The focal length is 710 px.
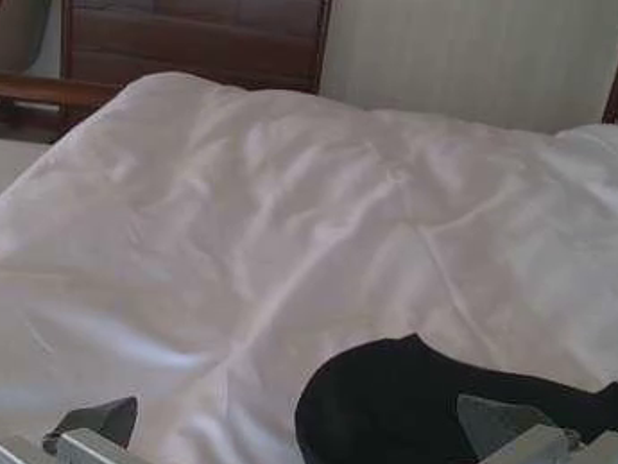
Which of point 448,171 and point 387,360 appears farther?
point 448,171

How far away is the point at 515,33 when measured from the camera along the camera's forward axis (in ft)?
11.88

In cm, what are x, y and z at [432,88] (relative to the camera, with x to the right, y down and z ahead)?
(62.5, -73.0, 368.0)

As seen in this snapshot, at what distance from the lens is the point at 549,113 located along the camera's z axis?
3.77 metres

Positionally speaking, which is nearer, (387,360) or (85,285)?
(387,360)

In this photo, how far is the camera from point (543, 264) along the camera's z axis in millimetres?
805

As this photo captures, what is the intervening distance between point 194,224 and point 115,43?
8.249ft

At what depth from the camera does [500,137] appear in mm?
1589

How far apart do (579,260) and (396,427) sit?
480mm

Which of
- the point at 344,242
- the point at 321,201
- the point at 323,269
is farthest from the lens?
the point at 321,201

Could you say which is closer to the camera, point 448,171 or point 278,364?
point 278,364

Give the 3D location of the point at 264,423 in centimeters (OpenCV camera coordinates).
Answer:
(-2.9, 12.1, 44.2)

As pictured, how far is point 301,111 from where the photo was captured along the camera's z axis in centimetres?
144.9

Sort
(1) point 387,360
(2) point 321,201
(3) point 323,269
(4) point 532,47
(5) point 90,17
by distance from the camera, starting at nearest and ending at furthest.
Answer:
(1) point 387,360 < (3) point 323,269 < (2) point 321,201 < (5) point 90,17 < (4) point 532,47

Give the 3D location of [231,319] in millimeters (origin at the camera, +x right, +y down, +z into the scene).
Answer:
(-65, 73, 585)

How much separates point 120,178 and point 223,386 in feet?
1.40

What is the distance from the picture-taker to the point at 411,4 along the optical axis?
11.590ft

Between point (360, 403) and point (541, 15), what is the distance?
355.3cm

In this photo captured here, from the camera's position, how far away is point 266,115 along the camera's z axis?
135.8 cm

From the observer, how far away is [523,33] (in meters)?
3.63

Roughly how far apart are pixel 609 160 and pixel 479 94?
235.7cm

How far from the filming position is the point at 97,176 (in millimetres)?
805

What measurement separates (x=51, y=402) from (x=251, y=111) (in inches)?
39.96
